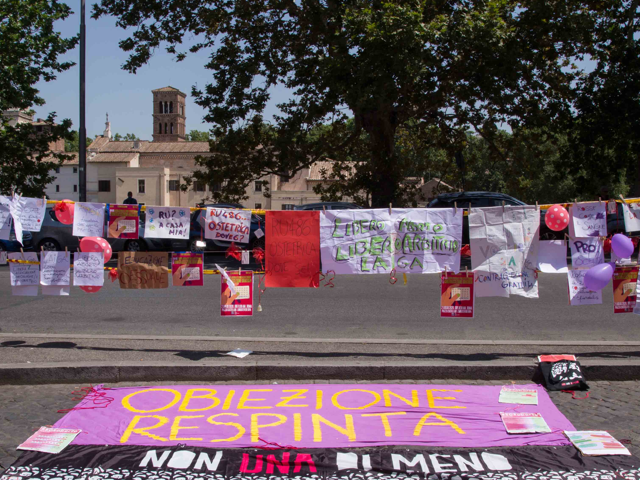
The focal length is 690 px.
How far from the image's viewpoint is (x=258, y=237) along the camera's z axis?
850cm

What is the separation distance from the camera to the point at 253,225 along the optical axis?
1045 centimetres

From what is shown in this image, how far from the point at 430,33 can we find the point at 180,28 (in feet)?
31.7

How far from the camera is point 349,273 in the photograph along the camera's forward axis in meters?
7.80

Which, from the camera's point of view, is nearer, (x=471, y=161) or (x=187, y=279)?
(x=187, y=279)

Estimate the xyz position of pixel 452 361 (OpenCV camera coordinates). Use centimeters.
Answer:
(140, 129, 737)

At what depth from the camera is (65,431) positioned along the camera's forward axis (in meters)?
5.34

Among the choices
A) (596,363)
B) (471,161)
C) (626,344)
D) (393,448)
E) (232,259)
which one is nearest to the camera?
(393,448)

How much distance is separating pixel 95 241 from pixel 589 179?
2288 cm

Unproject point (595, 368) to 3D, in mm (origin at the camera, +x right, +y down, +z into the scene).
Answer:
(2797, 1312, 7121)

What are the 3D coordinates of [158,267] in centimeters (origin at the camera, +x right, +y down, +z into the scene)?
(-187, 32, 791)

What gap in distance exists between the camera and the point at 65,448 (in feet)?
16.5

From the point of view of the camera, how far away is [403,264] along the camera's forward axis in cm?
793

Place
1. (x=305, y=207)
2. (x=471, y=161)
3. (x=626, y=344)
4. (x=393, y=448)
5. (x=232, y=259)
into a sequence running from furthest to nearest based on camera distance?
(x=471, y=161) > (x=305, y=207) > (x=232, y=259) > (x=626, y=344) > (x=393, y=448)

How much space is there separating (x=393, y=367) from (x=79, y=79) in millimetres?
18601

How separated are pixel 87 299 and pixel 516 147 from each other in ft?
59.2

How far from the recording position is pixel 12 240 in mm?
18938

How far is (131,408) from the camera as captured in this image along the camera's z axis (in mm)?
5983

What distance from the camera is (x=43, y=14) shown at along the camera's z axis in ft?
79.3

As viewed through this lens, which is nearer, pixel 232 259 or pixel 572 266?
pixel 572 266

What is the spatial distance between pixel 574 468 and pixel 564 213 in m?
3.55

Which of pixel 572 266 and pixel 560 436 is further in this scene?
pixel 572 266

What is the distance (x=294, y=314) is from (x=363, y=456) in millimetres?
6205
